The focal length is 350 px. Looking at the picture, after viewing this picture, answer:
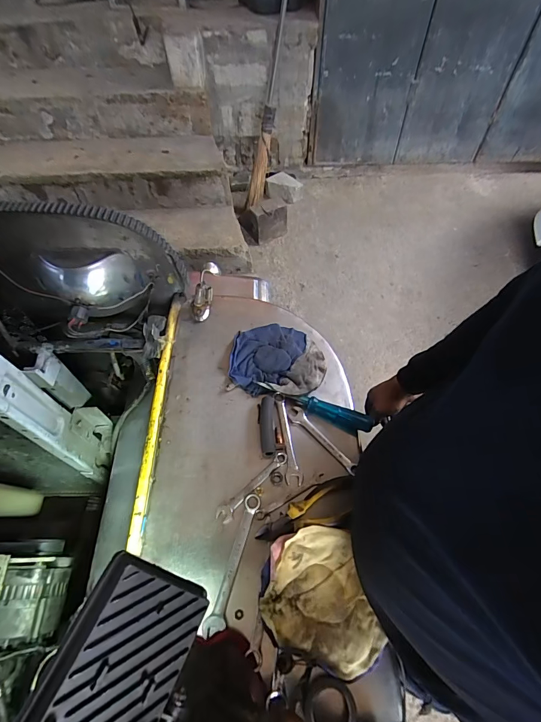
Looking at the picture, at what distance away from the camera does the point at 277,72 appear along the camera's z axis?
6.075 feet

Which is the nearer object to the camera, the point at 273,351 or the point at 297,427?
the point at 297,427

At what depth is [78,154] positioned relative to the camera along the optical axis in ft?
6.28

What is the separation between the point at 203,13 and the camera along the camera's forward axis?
176.2 centimetres

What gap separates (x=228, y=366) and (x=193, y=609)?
0.36 m

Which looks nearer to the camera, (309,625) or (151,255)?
(309,625)

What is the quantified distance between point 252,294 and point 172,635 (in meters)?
0.97

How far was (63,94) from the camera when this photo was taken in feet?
6.01

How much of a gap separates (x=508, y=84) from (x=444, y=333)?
4.935ft

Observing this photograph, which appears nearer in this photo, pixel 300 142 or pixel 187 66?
pixel 187 66

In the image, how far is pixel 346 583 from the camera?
0.44m

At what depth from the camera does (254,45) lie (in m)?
1.76

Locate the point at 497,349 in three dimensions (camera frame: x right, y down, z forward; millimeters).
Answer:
(176, -9, 274)

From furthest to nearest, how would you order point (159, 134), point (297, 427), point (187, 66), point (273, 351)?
point (159, 134), point (187, 66), point (273, 351), point (297, 427)

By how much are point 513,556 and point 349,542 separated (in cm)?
29.1

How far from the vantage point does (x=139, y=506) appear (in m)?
0.50

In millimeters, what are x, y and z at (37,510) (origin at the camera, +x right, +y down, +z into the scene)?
(-533, 341, 807)

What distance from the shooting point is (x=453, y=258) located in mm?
1964

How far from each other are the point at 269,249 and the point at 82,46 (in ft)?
4.89

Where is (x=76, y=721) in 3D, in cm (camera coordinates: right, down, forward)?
(-13.7, 25.5, 25.0)

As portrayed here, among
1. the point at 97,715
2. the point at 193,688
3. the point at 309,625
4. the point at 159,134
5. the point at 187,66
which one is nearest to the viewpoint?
the point at 97,715

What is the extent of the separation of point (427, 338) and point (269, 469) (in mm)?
1354

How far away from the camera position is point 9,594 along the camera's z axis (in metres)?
0.60
